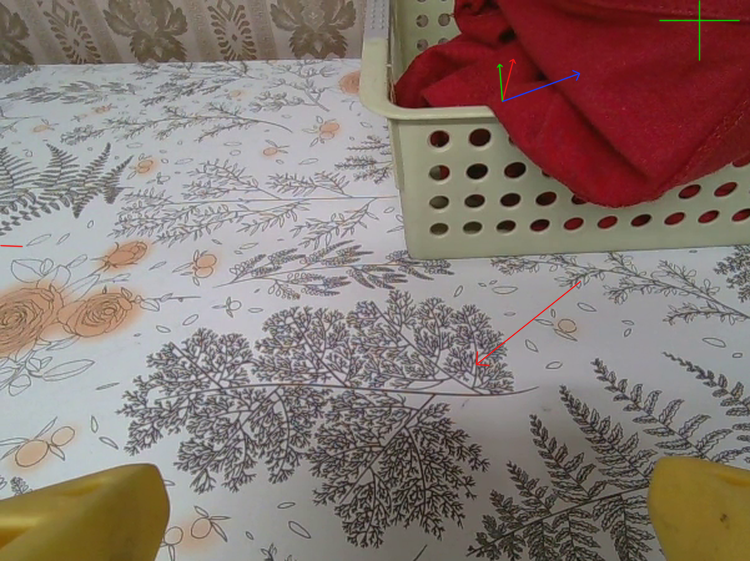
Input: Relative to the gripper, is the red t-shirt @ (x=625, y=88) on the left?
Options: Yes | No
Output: No
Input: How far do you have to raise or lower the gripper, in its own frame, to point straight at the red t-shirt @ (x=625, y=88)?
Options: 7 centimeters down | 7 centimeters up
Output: 7 centimeters up
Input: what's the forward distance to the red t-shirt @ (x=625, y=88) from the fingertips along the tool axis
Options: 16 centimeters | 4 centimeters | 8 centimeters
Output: 8 centimeters
